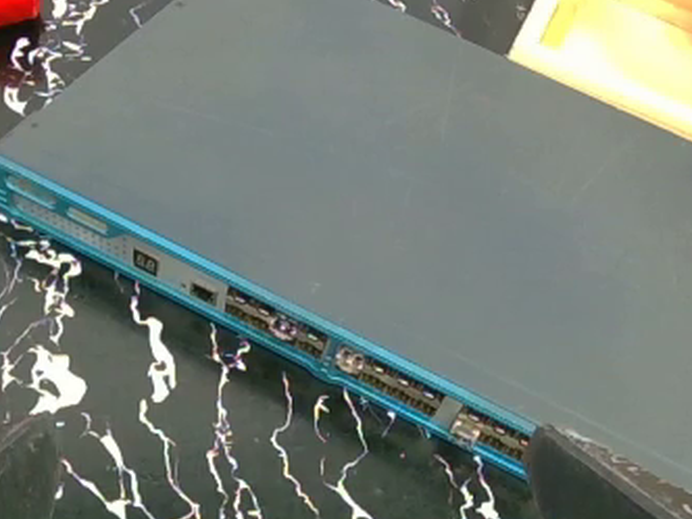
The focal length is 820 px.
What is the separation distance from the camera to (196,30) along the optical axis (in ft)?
1.770

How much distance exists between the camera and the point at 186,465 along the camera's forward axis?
1.254 ft

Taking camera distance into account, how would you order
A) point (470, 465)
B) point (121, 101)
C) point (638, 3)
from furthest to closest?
point (638, 3), point (121, 101), point (470, 465)

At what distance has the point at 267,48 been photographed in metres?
0.542

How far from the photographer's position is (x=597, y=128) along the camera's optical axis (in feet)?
1.847

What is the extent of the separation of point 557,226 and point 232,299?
0.653 ft

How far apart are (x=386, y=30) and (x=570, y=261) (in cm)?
22.1

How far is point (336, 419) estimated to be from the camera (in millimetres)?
418

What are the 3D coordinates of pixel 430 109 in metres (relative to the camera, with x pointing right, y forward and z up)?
(0.054, 0.538, 0.095)

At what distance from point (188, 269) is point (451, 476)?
17.3 centimetres

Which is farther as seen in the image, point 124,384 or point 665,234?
point 665,234

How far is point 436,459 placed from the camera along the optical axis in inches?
16.36

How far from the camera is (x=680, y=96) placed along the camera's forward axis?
68.5 cm

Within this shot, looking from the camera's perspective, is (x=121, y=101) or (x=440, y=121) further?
(x=440, y=121)

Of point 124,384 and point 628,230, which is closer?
point 124,384

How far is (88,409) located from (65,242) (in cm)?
10.7

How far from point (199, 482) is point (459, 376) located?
5.38 inches

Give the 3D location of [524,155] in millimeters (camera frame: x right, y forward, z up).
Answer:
(112, 527, 65)

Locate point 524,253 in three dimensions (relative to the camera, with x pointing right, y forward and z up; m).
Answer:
(0.101, 0.467, 0.003)

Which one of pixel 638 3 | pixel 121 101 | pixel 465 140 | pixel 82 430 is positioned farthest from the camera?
pixel 638 3

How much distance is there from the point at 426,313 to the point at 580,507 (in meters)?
0.297

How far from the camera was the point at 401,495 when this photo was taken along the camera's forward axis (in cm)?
39.7

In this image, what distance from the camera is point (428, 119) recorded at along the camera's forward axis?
52.9 centimetres
